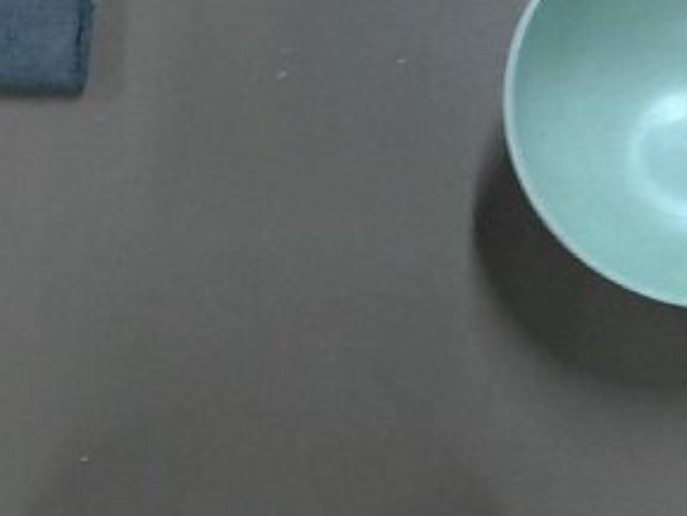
Please give distance of the spot at pixel (265, 357) from the spot at pixel (79, 352). Answer in m. Leave out the unit.
Answer: 0.072
I want to know how far the spot at pixel (270, 330) is from the camera. Answer in m. Leave out the unit.
Answer: 0.413
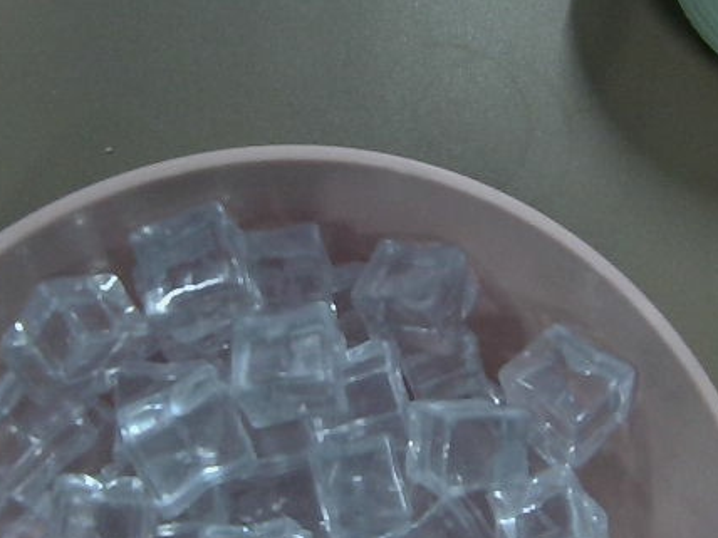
Please give distance of the spot at pixel (376, 123) from the spot at pixel (262, 468). Answer in m. Leave out the unit.
Answer: 0.127
I want to know how far the spot at pixel (507, 15) is from the camera. Answer in m. Leave out the unit.
Answer: 0.275
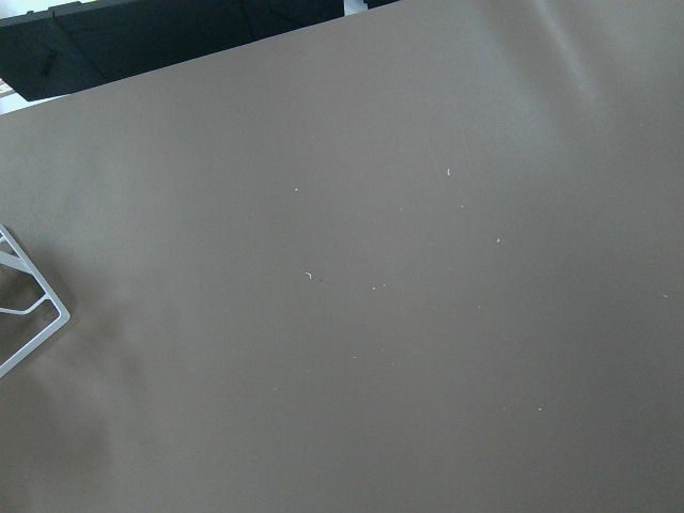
Please give distance of the spot at pixel (129, 195) from the spot at pixel (151, 121). Answer in m. Leave out the unit.
Answer: 0.082
I want to know how far the spot at pixel (525, 294) is from the camera. Answer in m. Leave out the unit.
Answer: 0.441
